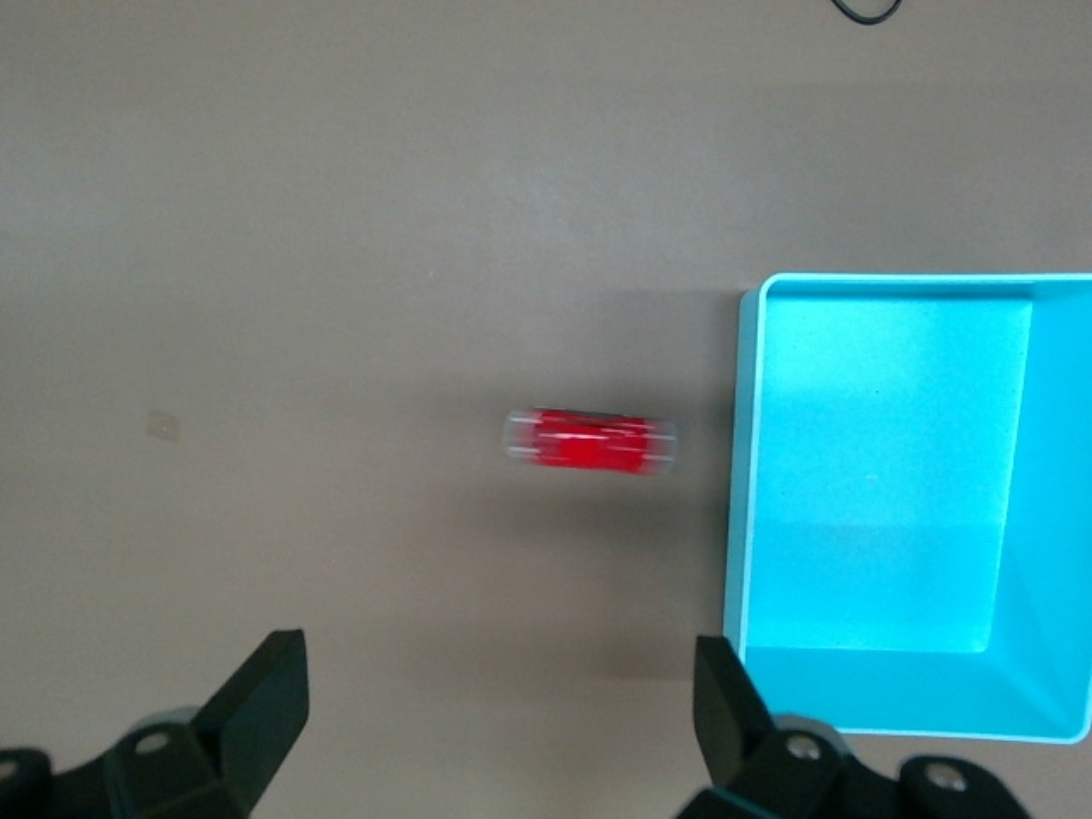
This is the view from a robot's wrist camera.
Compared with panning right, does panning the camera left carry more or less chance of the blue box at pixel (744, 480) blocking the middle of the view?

less

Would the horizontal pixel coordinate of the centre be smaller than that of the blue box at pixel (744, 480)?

yes

